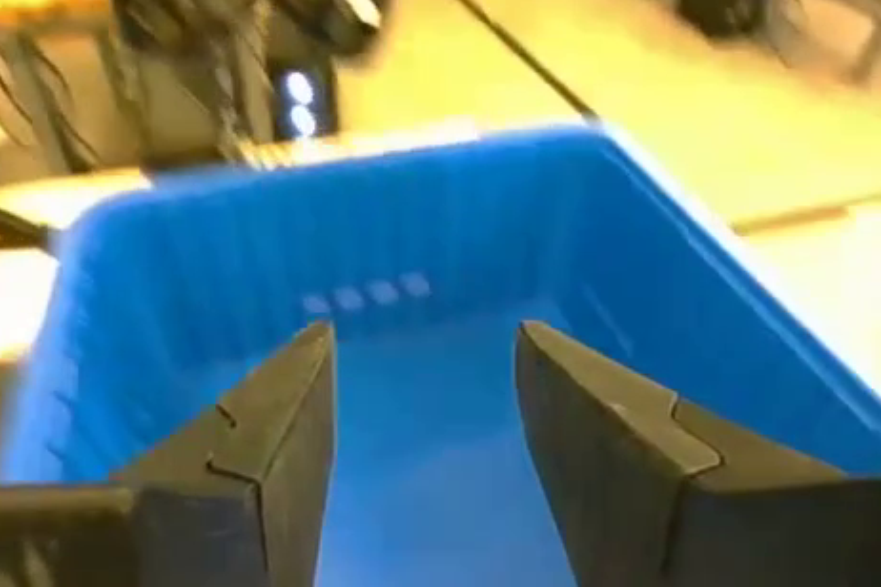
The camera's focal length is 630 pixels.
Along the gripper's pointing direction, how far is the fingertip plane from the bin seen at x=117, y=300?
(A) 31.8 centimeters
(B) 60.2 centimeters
(A) 31.8 centimeters
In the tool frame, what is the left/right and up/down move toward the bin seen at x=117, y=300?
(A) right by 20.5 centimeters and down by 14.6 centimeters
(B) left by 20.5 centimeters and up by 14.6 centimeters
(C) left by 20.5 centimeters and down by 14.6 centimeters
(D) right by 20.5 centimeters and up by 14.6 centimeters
(C) left by 20.5 centimeters and down by 14.6 centimeters
